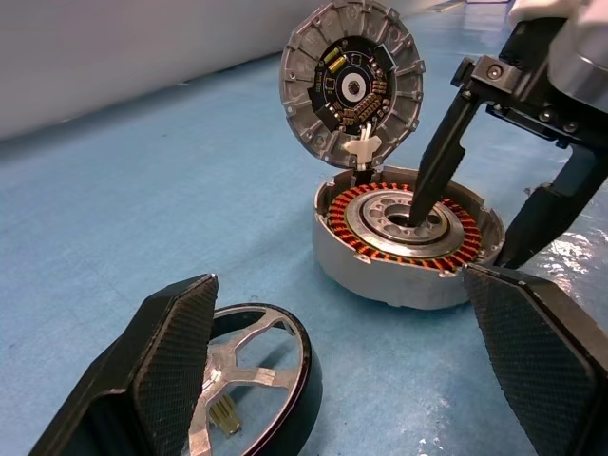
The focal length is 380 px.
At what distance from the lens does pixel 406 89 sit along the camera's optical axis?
0.19 metres

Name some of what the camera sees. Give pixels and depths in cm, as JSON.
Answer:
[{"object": "motor housing", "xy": [407, 234], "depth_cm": 18.3}, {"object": "spoked rotor", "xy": [249, 379], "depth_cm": 13.1}, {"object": "lid", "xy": [352, 87], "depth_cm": 19.2}]

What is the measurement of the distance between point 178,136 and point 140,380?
0.39 metres

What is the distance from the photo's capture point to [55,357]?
0.608 ft

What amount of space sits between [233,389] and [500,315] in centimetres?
11.6

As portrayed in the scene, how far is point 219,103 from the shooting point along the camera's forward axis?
1.588 ft

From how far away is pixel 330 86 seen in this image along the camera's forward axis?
0.19 m

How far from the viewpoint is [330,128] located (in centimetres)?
19.9

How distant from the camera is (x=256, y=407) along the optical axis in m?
0.15

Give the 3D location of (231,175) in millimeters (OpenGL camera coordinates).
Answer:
(-63, 53, -320)

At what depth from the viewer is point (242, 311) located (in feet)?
0.56

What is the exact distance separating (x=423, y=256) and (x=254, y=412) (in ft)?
0.33

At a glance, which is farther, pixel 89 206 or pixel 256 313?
pixel 89 206

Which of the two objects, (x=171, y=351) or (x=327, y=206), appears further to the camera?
(x=327, y=206)

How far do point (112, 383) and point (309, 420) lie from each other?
3.17 inches

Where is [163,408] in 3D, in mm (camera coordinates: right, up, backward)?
(-26, -32, -70)

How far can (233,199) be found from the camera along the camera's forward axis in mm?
289

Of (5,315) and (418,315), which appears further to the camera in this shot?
(5,315)
